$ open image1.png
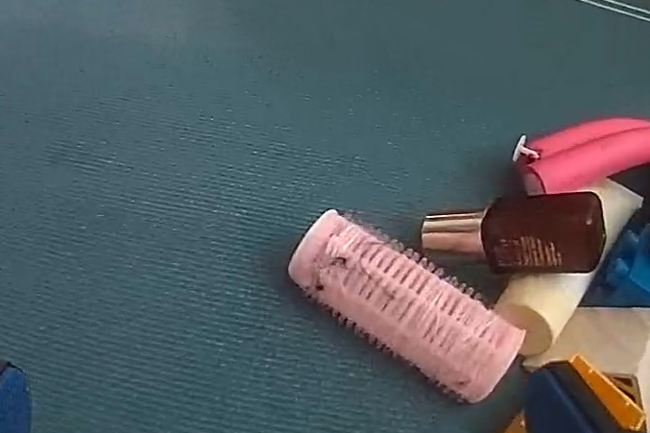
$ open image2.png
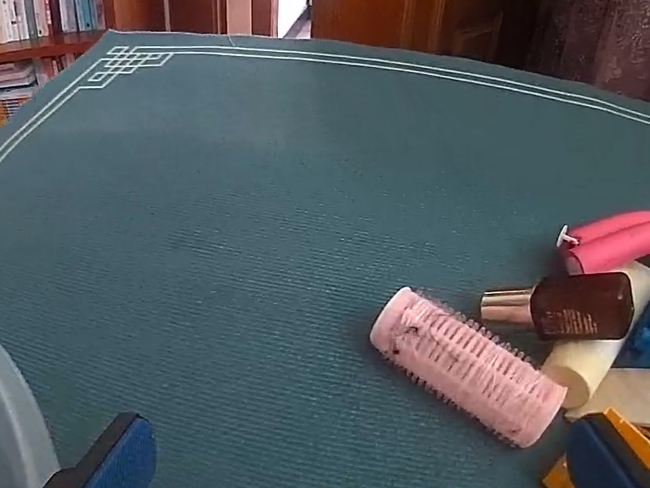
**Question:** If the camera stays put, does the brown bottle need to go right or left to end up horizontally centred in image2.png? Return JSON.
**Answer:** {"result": "left"}

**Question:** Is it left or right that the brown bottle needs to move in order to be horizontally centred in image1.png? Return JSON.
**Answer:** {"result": "left"}

